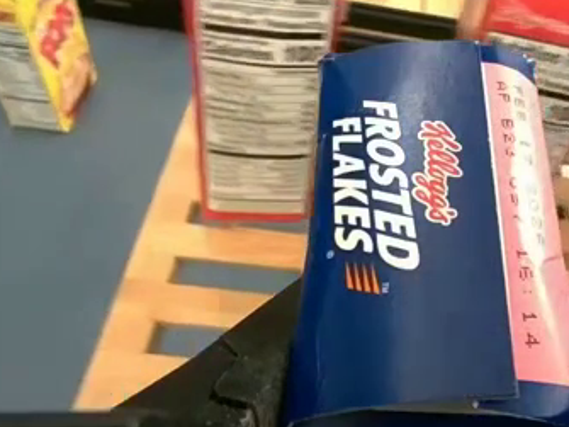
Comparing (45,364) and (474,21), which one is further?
(45,364)

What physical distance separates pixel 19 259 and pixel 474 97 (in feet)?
1.29

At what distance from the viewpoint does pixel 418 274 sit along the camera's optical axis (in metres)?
0.07

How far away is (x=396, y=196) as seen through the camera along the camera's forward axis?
7.8 centimetres

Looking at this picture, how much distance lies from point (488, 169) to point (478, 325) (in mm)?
25

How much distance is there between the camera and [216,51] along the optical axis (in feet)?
0.52

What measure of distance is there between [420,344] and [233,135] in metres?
0.13

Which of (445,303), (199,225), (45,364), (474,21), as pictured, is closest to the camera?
(445,303)

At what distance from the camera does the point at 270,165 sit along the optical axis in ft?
0.64

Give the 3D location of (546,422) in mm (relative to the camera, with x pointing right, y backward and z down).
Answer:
(32, -63, 26)

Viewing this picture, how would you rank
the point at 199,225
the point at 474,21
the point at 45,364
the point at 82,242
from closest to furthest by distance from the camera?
the point at 474,21
the point at 199,225
the point at 45,364
the point at 82,242

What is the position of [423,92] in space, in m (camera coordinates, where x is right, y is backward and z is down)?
(0.023, -0.087, -0.020)

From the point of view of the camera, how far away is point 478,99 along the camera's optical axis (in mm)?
85

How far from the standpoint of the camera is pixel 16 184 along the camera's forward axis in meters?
0.45

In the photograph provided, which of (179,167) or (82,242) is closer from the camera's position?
(179,167)

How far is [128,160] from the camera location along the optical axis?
1.542 feet

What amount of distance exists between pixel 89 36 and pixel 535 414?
57.8cm

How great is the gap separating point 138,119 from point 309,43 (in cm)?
36.8

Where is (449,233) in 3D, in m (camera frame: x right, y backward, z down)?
(0.023, -0.074, 0.003)

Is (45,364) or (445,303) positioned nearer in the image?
(445,303)

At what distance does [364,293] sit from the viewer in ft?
0.24

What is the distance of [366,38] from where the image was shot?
1.860 ft

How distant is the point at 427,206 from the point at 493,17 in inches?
3.34
